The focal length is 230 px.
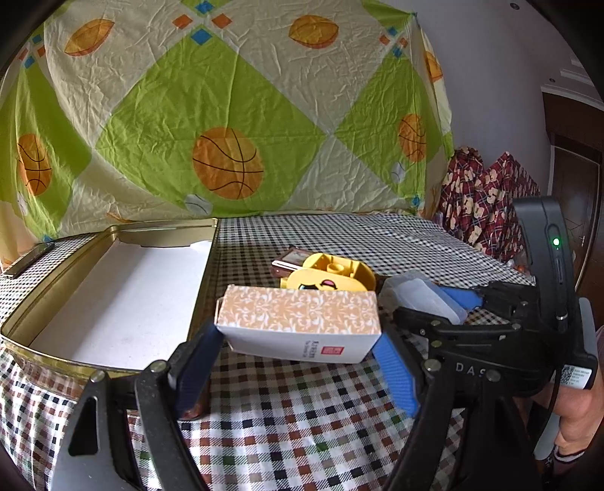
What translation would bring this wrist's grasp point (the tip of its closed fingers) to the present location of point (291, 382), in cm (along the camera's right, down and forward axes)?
(-0.3, 5.5, 2.0)

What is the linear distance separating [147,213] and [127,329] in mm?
373

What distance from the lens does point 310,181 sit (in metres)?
0.534

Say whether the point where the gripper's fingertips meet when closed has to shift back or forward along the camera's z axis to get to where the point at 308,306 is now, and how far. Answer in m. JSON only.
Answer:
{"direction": "back", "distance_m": 0.026}

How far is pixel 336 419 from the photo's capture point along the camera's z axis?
12.2 cm

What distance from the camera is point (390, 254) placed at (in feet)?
1.286

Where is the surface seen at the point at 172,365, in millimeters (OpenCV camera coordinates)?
(-45, 39, 69)

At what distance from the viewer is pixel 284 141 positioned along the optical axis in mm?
468

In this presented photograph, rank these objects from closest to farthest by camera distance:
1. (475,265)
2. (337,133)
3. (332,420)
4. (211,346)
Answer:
1. (211,346)
2. (332,420)
3. (475,265)
4. (337,133)

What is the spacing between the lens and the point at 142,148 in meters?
0.357

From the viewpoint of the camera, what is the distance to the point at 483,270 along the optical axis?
35.1cm

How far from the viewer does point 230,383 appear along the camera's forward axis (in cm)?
14.2

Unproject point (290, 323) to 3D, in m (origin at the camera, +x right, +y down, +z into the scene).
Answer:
(-0.002, 0.028, 0.098)

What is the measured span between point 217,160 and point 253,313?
426 mm

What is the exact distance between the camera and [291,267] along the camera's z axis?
0.724 ft

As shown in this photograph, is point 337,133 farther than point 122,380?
Yes

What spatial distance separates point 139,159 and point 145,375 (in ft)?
1.567

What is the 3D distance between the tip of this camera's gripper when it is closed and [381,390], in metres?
0.091

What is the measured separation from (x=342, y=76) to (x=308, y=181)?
303 millimetres

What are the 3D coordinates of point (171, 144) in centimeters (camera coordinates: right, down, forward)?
(-25.2, -23.1, 37.9)

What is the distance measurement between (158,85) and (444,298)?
0.582 metres

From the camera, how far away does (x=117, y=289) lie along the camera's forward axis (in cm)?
21.6

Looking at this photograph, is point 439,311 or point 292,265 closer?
point 439,311

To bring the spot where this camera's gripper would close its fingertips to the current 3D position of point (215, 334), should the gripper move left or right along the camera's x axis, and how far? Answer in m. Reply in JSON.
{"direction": "left", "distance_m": 0.036}

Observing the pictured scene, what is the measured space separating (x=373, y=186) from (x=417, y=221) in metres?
0.164

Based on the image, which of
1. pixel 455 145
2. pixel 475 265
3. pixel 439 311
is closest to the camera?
pixel 439 311
